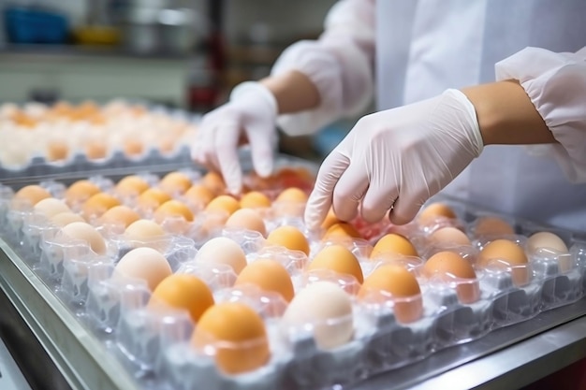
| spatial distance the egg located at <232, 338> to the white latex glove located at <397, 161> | 224 mm |
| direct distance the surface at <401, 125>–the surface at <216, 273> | 190 mm |
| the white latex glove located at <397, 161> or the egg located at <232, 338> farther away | the white latex glove |
